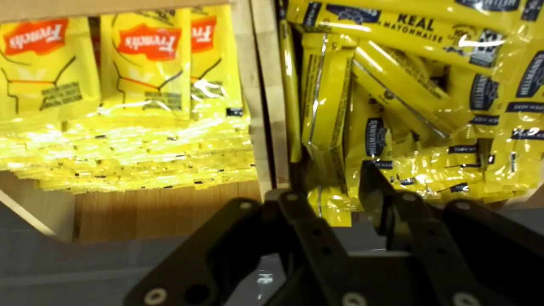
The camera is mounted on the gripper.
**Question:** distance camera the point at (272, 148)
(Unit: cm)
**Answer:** 16.9 centimetres

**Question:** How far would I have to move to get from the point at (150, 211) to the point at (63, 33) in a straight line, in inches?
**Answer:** 6.1 inches

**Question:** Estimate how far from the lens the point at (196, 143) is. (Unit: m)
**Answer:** 0.165 metres

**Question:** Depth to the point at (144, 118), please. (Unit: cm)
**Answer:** 13.1 centimetres

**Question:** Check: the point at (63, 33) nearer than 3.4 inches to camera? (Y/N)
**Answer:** N

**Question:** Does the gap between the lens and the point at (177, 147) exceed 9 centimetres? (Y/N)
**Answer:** Y

